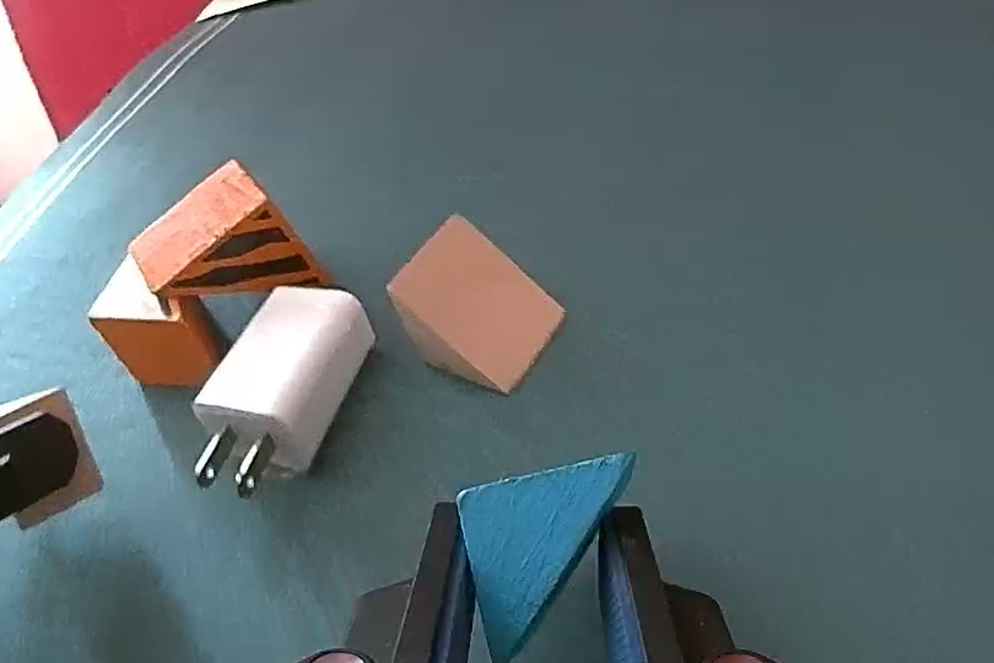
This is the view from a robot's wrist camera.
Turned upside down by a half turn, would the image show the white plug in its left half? No.
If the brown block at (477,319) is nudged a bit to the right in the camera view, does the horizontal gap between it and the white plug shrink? No.
